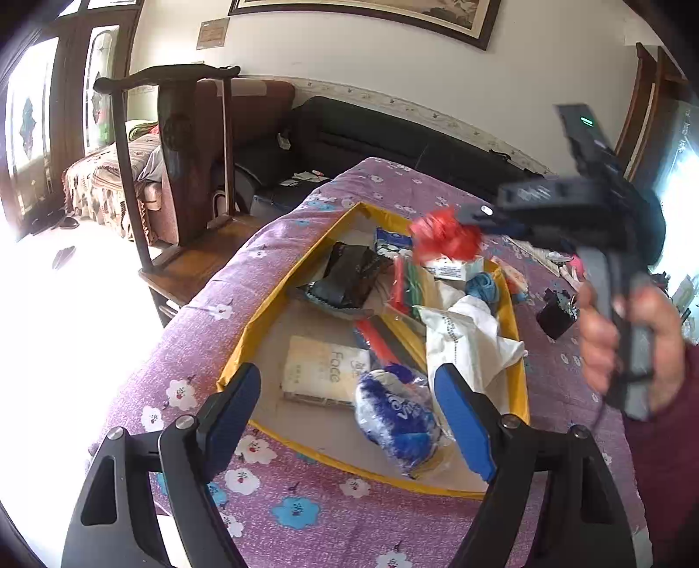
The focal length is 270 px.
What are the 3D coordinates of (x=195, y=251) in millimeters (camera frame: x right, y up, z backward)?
(-439, 124, -679)

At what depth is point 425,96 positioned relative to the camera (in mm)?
1357

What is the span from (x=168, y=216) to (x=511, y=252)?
152.1 cm

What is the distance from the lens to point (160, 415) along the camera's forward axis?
13.6 cm

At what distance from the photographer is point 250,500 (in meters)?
0.119

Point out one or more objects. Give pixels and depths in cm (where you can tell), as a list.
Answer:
- crumpled red plastic bag (441,236): 23.7 cm
- black sofa (393,136): 139.5 cm
- blue-and-white packet (398,415): 15.4 cm
- dark wooden chair (184,144): 52.9 cm
- purple flowered cloth (284,524)

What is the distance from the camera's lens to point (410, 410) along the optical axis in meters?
0.160

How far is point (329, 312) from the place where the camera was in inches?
9.01

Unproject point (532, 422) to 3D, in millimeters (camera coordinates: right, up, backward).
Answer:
(199, -139, -215)

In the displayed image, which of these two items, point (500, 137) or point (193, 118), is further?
point (500, 137)

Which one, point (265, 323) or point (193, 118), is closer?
point (265, 323)

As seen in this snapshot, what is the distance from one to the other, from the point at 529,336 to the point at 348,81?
186.3 centimetres

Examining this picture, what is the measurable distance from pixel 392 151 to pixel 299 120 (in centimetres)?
61.4

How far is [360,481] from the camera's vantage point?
0.146 metres

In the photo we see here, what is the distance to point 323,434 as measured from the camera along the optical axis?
0.170 metres

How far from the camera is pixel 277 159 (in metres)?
1.290

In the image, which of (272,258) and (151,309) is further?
(151,309)

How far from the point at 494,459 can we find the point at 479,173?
170.9cm
